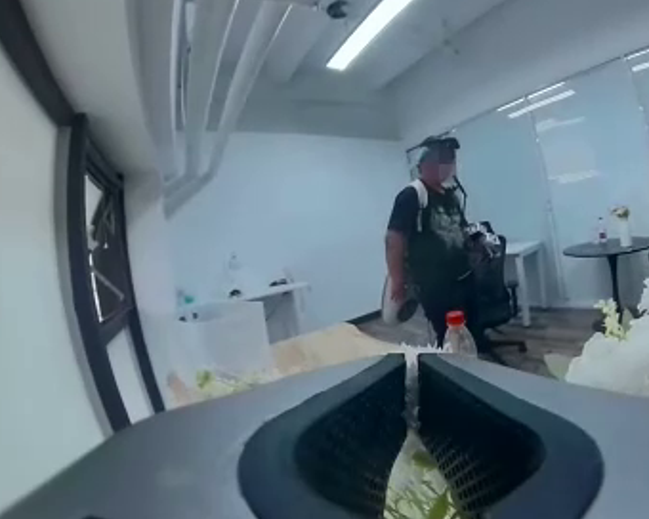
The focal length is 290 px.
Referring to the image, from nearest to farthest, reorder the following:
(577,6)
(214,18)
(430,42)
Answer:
(214,18)
(577,6)
(430,42)

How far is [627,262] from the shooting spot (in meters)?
1.659

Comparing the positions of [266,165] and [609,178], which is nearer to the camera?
[609,178]

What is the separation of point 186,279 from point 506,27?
4.138 metres

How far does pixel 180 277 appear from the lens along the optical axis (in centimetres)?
274.5

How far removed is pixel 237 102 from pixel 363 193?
7.380ft

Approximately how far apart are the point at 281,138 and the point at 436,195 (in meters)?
2.315

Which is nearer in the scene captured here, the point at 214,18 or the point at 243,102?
the point at 214,18

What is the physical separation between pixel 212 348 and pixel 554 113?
10.569ft

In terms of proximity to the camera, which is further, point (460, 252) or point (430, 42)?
point (430, 42)

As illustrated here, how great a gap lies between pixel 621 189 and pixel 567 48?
1.474 metres

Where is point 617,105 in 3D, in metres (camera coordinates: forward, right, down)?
(1.442, 2.494, -1.300)

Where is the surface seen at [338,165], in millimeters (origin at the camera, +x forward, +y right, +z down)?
(3422, 146, -1148)

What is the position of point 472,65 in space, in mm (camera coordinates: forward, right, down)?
(2517, 1593, -2213)

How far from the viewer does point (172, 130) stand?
177.4 cm

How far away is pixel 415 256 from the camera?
1463mm

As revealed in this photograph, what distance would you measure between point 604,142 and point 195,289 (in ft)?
13.302

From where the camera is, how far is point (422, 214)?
4.617 ft

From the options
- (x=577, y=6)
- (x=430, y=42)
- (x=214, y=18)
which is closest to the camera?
(x=214, y=18)

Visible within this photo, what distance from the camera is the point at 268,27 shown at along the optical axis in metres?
0.943

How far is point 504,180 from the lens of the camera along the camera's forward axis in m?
2.662

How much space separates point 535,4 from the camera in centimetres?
165.5

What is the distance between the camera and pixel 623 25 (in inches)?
42.81
